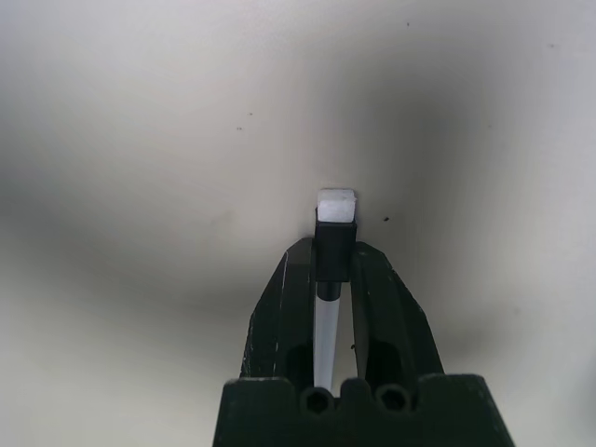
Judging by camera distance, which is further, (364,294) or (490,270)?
(490,270)

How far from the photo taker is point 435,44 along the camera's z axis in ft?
0.328

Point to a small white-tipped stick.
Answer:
(335, 209)

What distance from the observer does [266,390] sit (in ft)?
0.207

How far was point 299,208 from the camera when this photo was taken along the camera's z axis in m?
0.132

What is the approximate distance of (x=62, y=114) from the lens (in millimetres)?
119

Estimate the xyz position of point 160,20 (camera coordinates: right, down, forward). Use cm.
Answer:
(-3.7, -5.8, 10.2)

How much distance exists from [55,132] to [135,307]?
0.269ft

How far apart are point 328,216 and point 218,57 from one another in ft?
0.198

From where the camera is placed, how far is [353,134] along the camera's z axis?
11.6 centimetres

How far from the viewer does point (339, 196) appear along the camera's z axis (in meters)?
0.125

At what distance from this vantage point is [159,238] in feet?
0.472

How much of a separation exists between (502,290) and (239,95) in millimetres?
125

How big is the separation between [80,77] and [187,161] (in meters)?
0.040

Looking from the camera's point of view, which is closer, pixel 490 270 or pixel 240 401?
pixel 240 401

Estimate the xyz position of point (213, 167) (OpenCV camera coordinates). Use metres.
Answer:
(-0.027, -0.020, 0.125)

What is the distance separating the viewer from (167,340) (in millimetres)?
177

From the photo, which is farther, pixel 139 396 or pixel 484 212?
pixel 139 396
